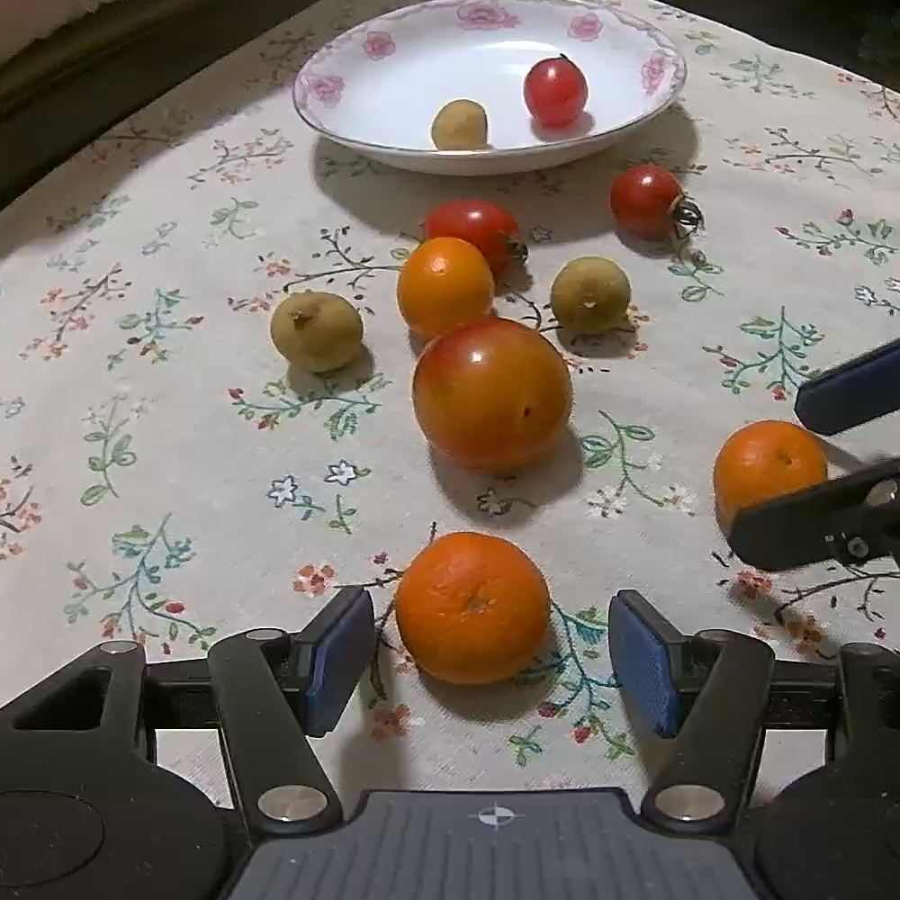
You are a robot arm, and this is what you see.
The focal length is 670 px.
How far back from the lens is the cherry tomato located at 474,227? Round it. -> 23 cm
If I'm looking through this camera, how far away is the mandarin located at 472,607? Round it. -> 13 cm
is the mandarin located at 472,607 thinner than 6 cm across -> yes
